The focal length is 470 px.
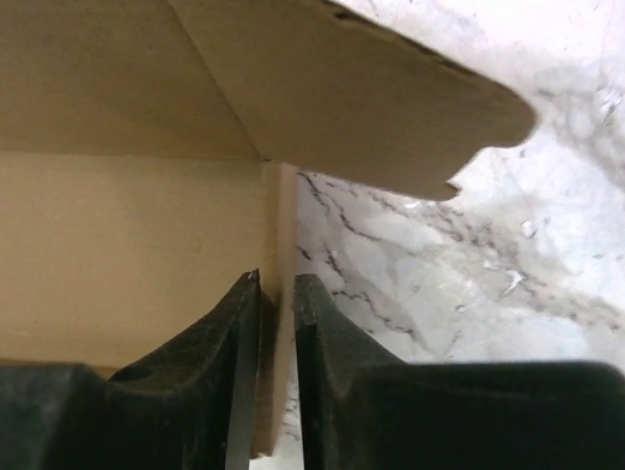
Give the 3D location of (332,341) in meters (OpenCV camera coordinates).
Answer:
(0.004, 0.020, 0.090)

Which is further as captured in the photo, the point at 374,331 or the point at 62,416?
the point at 374,331

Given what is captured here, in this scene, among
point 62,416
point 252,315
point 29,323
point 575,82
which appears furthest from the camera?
point 29,323

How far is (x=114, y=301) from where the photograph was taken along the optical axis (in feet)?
0.620

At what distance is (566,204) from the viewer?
17.5 cm

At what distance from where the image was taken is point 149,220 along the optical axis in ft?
0.601

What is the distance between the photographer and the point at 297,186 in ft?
0.593

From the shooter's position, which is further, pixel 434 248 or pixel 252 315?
pixel 434 248

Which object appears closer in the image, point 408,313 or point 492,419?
point 492,419

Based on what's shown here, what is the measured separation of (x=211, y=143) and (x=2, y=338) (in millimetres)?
129

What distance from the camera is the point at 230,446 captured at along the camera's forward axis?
0.079m

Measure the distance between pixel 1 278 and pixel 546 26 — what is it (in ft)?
0.761

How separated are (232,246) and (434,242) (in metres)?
0.077

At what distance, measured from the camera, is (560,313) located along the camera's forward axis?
0.596 feet

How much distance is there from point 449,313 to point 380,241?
39 mm

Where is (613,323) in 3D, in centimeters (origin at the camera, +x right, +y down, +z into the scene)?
(11.4, 3.3, 18.1)

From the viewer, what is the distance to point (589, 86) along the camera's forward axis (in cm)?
16.8

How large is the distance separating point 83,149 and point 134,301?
0.205ft

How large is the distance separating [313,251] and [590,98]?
0.114 meters

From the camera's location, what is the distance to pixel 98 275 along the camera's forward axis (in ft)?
0.616

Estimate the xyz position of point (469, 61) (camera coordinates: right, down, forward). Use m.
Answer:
(0.057, -0.062, 0.169)

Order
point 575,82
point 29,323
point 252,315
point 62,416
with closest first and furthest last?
point 62,416
point 252,315
point 575,82
point 29,323

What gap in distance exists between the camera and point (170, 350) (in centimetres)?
8.6
